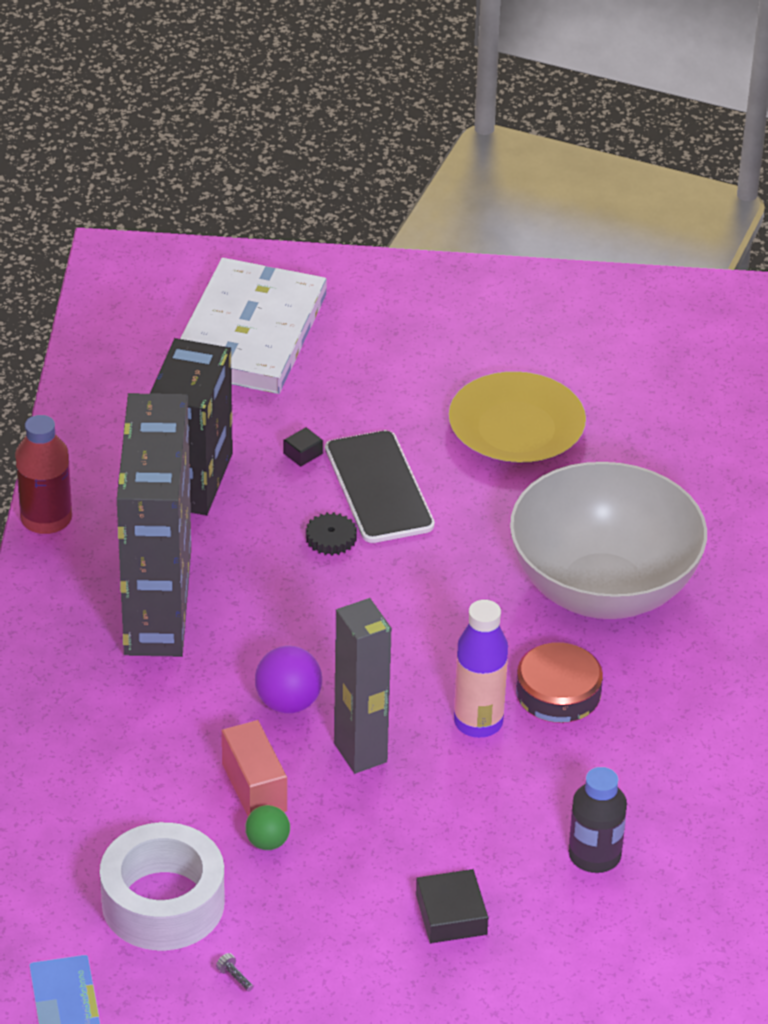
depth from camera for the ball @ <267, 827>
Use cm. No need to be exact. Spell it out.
three hundred ten centimetres

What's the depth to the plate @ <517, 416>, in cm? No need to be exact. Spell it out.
three hundred fifty-nine centimetres

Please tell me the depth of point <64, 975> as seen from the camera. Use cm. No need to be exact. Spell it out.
three hundred one centimetres

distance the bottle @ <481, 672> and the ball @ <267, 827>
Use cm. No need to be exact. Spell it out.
twenty-six centimetres

